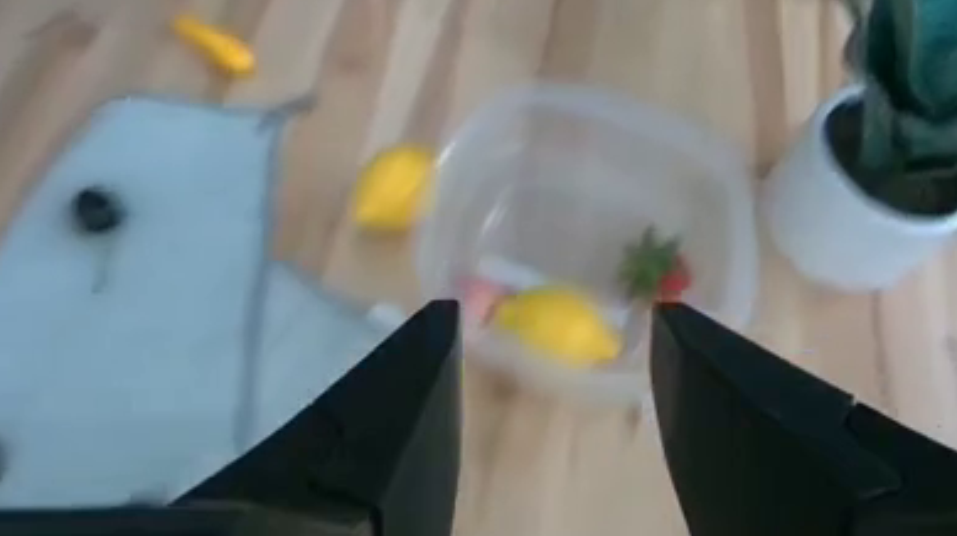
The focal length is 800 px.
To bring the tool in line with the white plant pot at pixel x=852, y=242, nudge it right.
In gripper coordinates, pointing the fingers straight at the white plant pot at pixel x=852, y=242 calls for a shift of 0.177 metres to the right and 0.116 metres down.
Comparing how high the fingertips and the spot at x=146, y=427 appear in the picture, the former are higher.
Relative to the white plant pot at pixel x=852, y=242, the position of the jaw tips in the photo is lower.
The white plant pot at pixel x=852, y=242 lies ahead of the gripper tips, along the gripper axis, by 0.297 metres.
